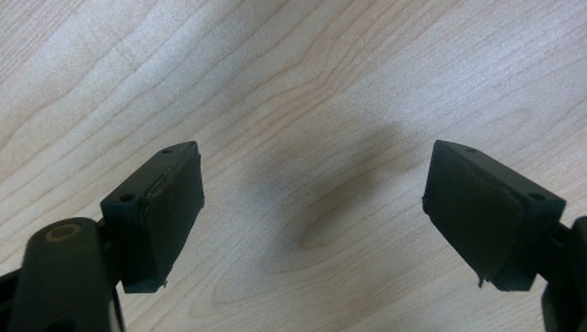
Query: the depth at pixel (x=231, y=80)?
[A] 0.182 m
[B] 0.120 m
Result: B
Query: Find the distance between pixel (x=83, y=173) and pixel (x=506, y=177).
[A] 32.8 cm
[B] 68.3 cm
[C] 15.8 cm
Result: C
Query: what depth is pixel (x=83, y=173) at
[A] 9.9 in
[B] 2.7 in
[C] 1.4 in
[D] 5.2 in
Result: D
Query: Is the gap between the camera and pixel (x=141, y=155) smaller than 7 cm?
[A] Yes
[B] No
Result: B
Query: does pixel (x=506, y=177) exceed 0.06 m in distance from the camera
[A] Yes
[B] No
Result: A
